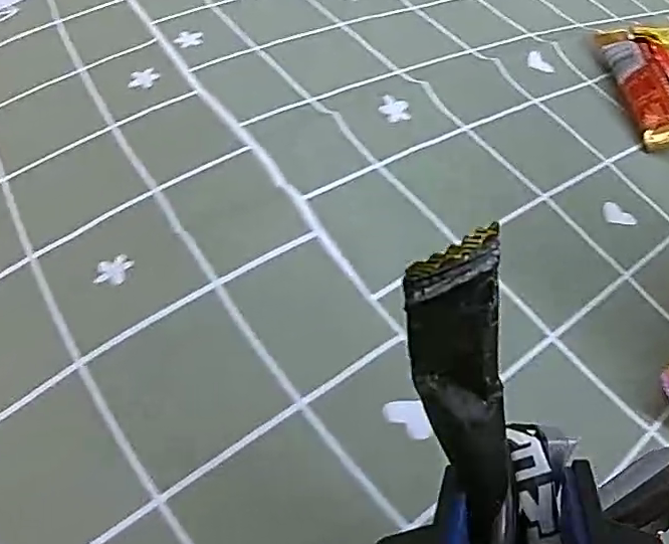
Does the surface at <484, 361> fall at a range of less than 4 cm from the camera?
No.

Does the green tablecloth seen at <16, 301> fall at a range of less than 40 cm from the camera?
Yes.

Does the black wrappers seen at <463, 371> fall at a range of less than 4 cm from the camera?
No.

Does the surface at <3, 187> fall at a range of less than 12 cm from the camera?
No.

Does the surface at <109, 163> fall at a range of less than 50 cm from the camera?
Yes.

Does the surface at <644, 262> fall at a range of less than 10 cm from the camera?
No.

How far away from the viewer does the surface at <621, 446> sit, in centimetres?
17.6 cm.

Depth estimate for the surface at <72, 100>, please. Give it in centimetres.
24.5 cm.

